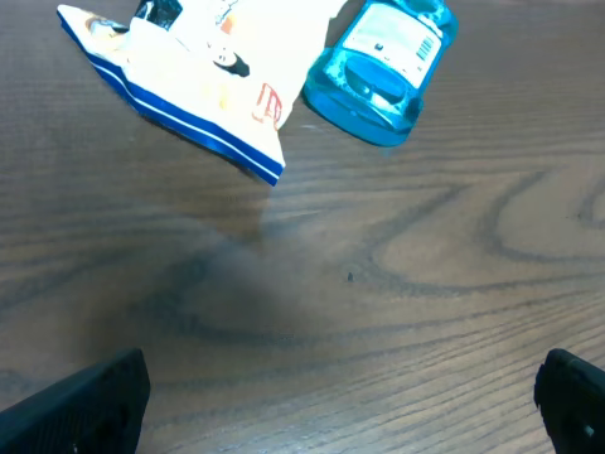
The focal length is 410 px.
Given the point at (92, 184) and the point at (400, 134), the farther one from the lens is the point at (400, 134).
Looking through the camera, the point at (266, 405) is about 0.20 m away.
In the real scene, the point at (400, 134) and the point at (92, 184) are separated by 0.18 m, point to point.
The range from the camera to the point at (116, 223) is 0.22 m.
